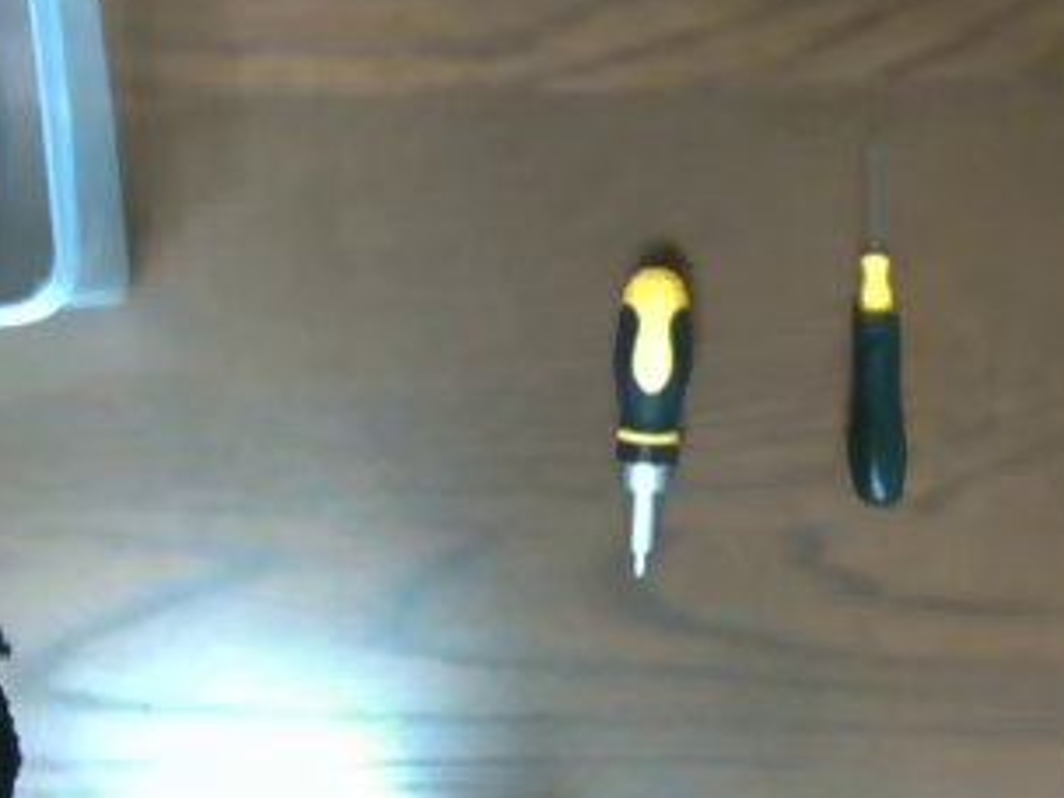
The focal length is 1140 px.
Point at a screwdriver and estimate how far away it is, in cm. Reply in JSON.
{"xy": [659, 302], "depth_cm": 43.6}
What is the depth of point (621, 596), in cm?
45.7
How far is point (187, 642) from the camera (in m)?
0.45
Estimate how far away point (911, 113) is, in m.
0.47
